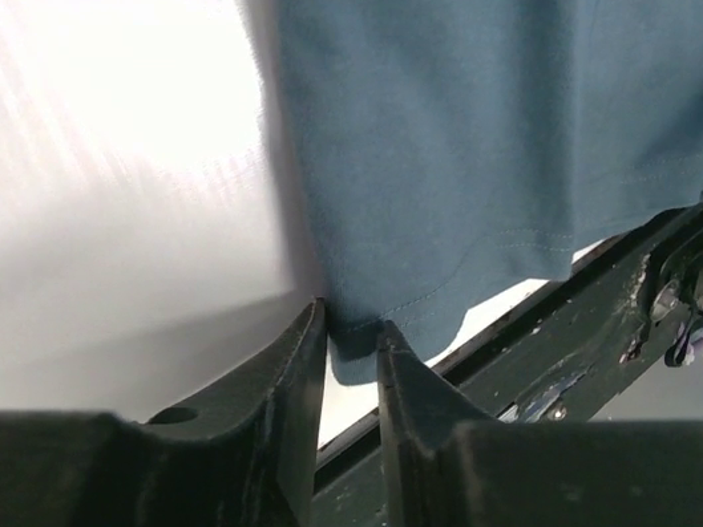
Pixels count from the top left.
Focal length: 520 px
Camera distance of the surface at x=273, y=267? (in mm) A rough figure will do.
141 millimeters

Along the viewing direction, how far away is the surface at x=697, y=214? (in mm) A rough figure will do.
303 millimeters

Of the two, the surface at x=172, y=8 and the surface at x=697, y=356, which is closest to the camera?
The surface at x=172, y=8

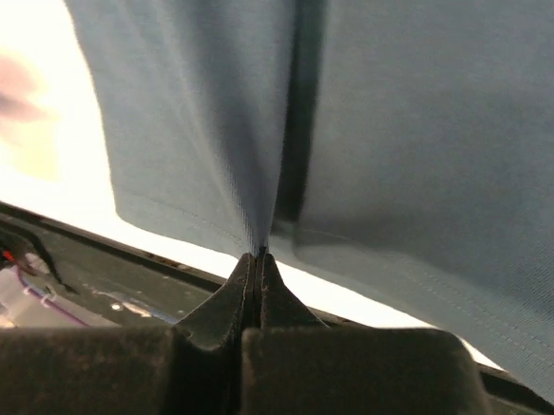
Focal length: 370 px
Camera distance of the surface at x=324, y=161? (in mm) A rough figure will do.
138 millimeters

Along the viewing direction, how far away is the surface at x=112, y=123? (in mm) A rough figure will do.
182 millimeters

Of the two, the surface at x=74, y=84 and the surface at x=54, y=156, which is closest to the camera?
The surface at x=74, y=84

